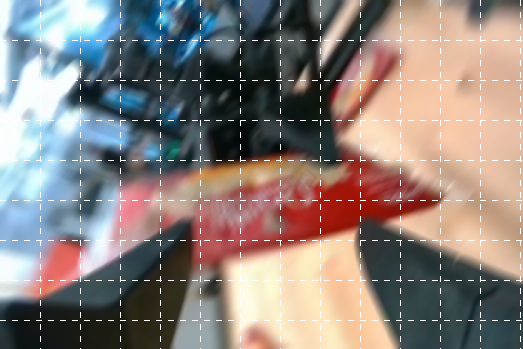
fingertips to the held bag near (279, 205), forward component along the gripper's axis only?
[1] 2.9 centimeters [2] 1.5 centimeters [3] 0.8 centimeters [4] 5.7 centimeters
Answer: 4
